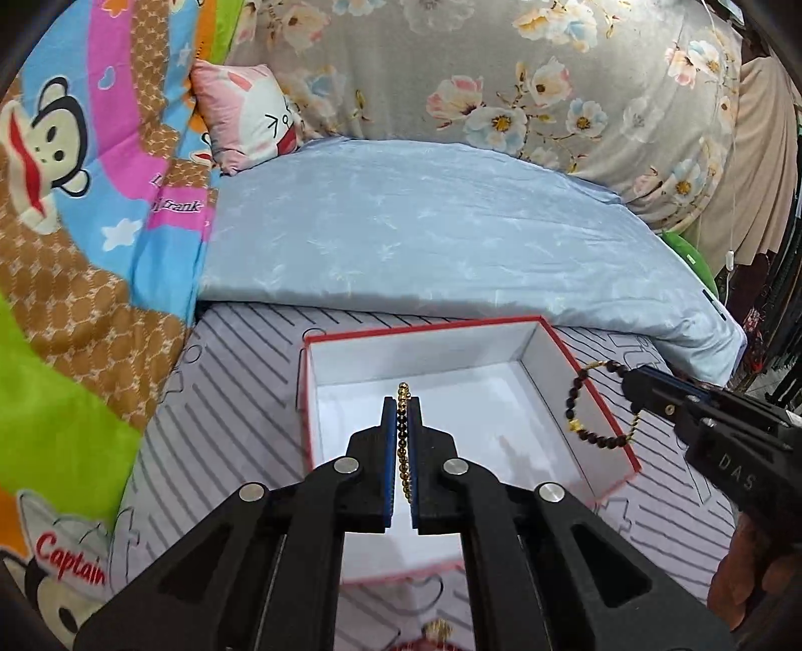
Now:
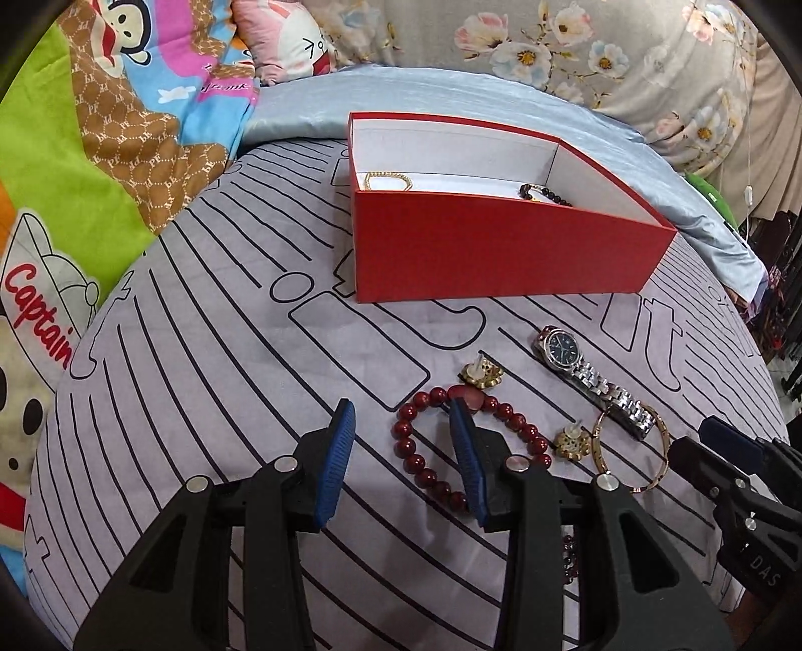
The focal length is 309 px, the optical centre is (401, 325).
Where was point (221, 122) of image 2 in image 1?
[172, 281]
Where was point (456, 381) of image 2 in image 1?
[415, 632]
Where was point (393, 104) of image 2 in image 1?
[357, 240]
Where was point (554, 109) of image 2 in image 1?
[530, 185]
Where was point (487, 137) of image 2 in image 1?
[458, 335]
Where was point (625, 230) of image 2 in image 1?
hidden
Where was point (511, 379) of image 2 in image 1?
[455, 625]
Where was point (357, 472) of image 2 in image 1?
out of view
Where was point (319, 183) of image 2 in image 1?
[282, 405]
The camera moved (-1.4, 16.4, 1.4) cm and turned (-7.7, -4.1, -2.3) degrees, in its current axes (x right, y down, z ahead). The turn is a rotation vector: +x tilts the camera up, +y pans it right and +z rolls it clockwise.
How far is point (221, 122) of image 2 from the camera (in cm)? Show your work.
Match in image 1: (172, 281)
Lens distortion: too large to triangulate
Depth by eye ≈ 29.4 cm
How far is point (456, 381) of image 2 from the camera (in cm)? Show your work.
Match in image 1: (415, 632)
Lens distortion: too large to triangulate
Depth by eye ≈ 14.2 cm
